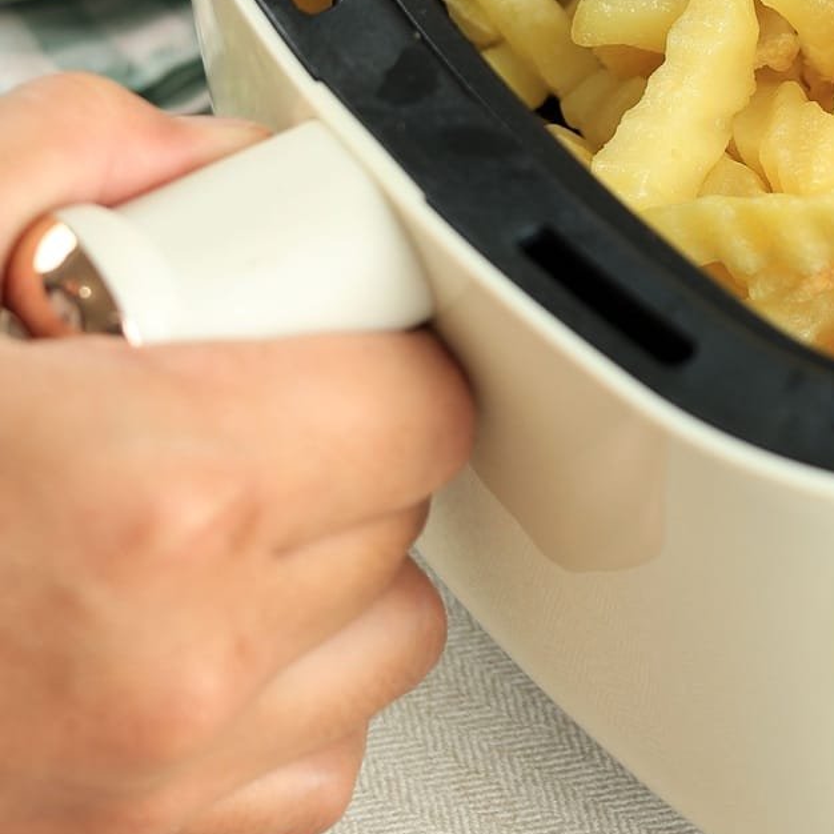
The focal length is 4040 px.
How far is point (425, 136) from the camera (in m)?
0.566
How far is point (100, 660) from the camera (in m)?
0.544
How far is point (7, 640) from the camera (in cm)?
54.6
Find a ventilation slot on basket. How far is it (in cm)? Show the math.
Pixel: (606, 297)
Edge pixels: (526, 233), (689, 359)
Size in the image = √((689 - 526)² + (359 - 233)²) = 206 px
Actual size ≈ 2.8 cm
Depth = focal length × actual size / size in the image = 4040 × 2.8 / 206 = 54.9 cm
